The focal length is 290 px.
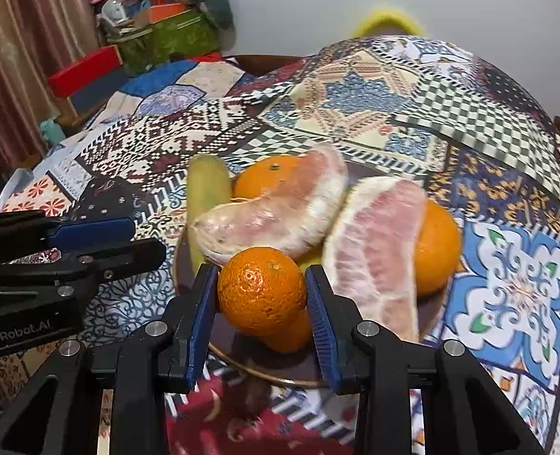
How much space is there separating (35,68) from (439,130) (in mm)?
1867

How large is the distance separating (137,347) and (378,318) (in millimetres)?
106

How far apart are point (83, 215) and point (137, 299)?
0.121 meters

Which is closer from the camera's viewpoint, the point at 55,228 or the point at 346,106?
the point at 55,228

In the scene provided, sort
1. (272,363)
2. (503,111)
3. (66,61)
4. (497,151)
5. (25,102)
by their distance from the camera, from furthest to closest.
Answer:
(66,61)
(25,102)
(503,111)
(497,151)
(272,363)

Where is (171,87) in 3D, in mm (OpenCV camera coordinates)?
(-356, -462, 847)

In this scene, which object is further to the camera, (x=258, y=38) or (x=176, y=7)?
(x=258, y=38)

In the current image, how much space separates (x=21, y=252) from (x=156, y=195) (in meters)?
0.143

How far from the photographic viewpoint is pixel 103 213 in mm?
247

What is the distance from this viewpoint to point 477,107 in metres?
0.346

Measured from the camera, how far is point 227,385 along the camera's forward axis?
148 millimetres

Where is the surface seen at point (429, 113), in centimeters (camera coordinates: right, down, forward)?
(22.0, -16.0, 36.2)

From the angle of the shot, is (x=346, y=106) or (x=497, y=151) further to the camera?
(x=346, y=106)

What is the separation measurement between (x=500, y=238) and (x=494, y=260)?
2.0cm

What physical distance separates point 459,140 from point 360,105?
5.76 inches

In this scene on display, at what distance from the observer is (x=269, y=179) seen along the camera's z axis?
19.1 cm

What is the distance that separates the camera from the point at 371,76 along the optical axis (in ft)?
1.356

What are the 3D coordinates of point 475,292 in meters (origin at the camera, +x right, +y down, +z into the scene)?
(0.138, 0.048, 0.170)

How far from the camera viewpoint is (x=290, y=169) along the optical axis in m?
0.193

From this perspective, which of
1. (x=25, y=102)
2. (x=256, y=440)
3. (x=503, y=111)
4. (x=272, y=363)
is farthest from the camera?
(x=25, y=102)

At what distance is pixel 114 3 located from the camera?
3.840 ft

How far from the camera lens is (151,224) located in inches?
9.24

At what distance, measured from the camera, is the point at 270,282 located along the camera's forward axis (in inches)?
4.27
